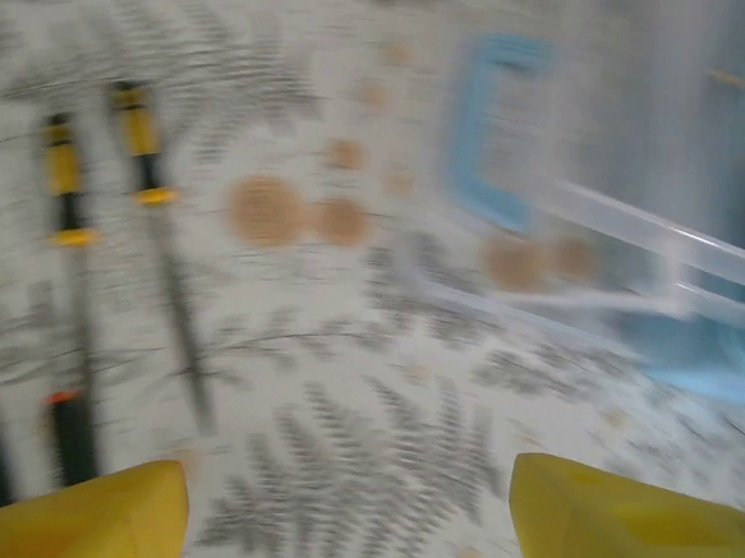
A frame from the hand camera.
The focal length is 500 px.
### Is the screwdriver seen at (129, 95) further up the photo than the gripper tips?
Yes.

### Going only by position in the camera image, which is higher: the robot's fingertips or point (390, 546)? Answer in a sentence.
The robot's fingertips are higher in the camera image.

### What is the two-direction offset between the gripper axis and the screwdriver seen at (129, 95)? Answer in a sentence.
It's 110mm left and 56mm up in the gripper's frame.

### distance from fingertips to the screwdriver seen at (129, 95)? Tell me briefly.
Approximately 238mm.

